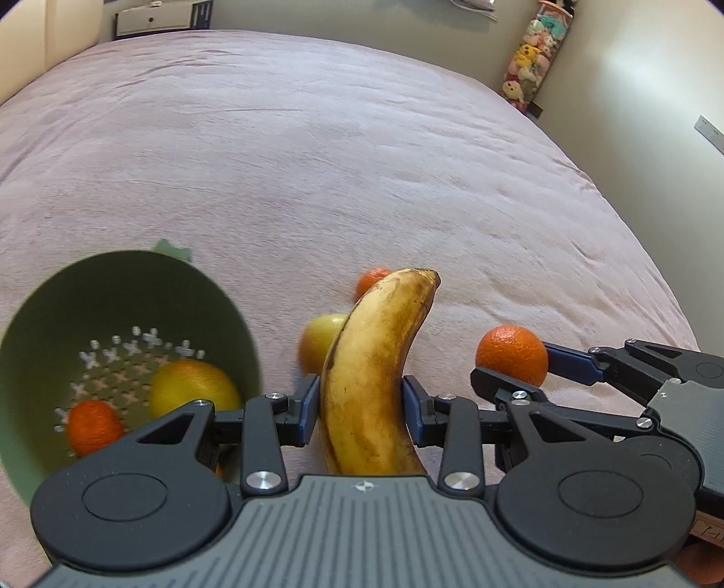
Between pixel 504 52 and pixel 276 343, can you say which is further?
pixel 504 52

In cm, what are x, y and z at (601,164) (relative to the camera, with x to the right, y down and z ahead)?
(138.4, -80.9, 148.4)

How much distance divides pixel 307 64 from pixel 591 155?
1.718 m

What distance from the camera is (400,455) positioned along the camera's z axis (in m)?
0.117

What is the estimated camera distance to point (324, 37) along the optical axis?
5.369 ft

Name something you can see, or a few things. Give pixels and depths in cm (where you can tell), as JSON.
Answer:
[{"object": "brown-speckled banana", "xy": [375, 371], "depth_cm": 13.6}, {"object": "yellow fruit", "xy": [192, 391]}]

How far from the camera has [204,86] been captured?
1.906 feet

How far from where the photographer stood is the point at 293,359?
0.908 ft

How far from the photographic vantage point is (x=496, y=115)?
0.955 m

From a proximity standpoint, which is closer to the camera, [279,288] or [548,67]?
[279,288]

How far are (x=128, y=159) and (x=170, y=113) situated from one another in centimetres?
17.7

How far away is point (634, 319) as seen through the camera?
46.0cm

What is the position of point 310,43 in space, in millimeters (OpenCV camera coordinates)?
(-210, -1031, 1035)

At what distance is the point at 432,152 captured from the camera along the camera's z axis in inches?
22.98

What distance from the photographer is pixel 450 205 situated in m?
0.477

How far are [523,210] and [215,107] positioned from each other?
60.6cm

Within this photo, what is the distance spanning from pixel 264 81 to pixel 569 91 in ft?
6.763

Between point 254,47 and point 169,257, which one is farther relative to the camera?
point 254,47
